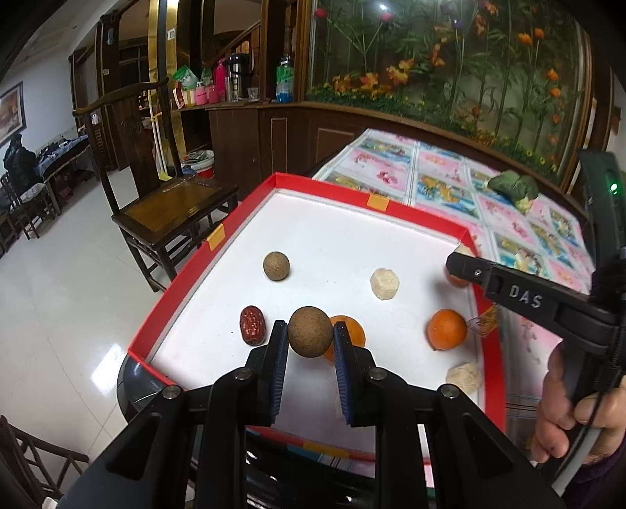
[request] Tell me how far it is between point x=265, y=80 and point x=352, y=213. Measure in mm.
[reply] 1423 millimetres
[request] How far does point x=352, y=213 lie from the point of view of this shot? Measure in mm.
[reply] 288 millimetres
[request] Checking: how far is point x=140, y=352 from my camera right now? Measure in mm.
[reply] 127 millimetres
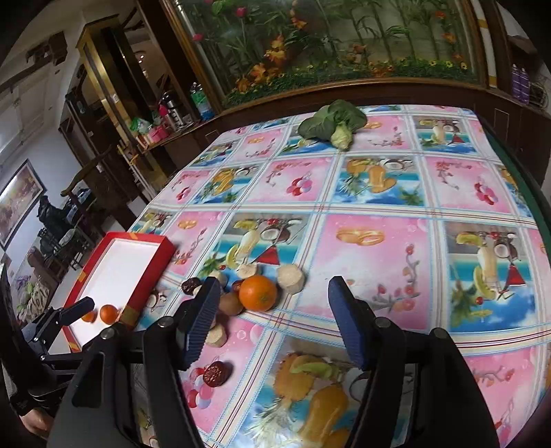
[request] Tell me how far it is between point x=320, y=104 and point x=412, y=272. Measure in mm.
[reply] 1165 millimetres
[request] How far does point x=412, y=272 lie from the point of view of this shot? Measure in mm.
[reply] 166 millimetres
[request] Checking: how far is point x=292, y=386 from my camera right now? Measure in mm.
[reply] 136 millimetres
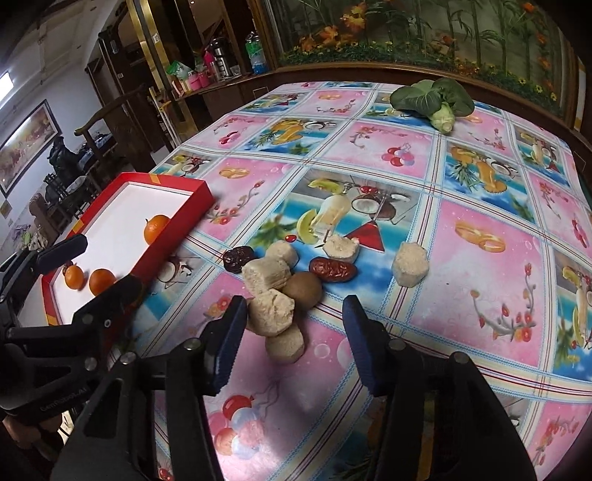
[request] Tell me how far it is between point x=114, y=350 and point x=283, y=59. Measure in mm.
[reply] 1582 millimetres
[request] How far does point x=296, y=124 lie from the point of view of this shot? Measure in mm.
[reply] 348 millimetres
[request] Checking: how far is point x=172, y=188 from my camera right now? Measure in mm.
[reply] 272 millimetres
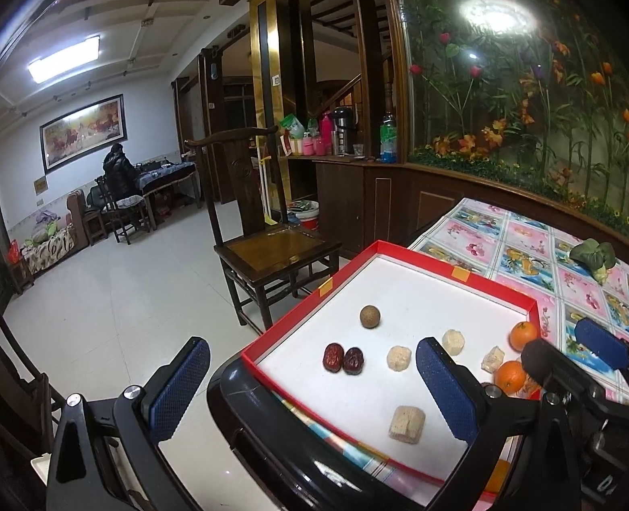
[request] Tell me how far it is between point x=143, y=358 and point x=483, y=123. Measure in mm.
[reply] 2319 millimetres
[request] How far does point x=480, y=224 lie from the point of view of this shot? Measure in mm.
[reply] 508 millimetres
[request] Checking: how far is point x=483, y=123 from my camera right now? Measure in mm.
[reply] 998 millimetres
